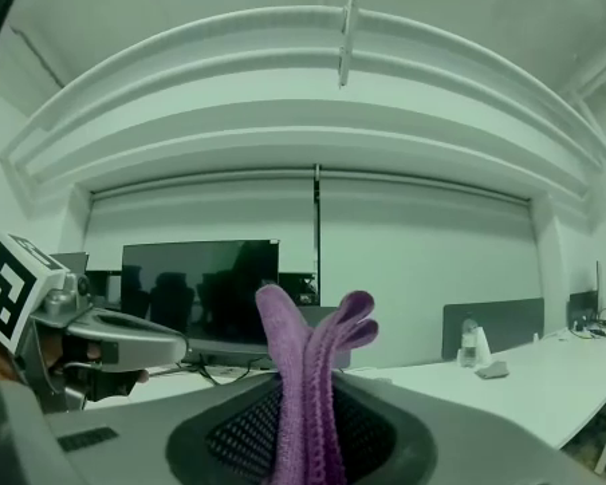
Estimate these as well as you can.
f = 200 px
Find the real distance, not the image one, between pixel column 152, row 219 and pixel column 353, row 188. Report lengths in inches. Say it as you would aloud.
forty-nine inches
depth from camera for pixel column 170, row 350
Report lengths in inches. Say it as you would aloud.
six inches
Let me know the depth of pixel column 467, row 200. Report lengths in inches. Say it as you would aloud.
forty-five inches
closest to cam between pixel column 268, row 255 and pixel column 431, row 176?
pixel column 268, row 255
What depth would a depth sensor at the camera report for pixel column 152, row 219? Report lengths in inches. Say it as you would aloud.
forty-four inches
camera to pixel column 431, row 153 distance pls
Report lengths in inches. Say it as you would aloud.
forty inches
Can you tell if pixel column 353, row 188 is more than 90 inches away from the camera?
no
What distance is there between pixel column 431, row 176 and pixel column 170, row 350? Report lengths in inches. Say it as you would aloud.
fifty-eight inches
